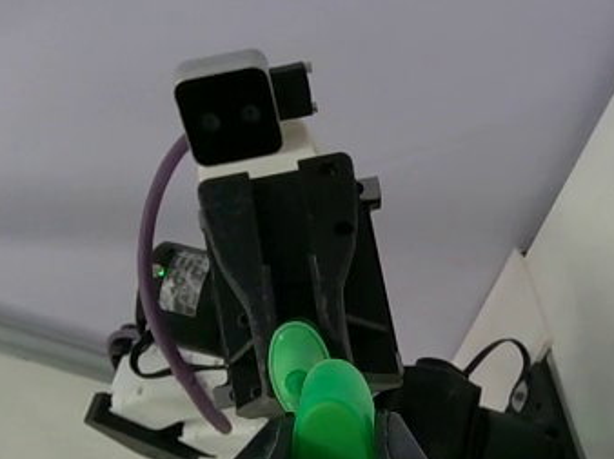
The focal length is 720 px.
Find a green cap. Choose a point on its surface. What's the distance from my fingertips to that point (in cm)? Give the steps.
Where the fingertips would meet: at (337, 428), depth: about 14.9 cm
Green cap: at (320, 389), depth: about 13.9 cm
Forward = object depth - fingertip depth = 13.9 - 14.9 = -1.0 cm
Right of the fingertips: about -0.3 cm
Down from the fingertips: about -0.9 cm
Straight-line distance = sqrt(forward^2 + right^2 + down^2) = sqrt((-1.0)^2 + (-0.3)^2 + (-0.9)^2) = 1.4 cm
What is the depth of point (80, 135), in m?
0.69
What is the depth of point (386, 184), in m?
0.73
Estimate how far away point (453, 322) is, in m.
0.83
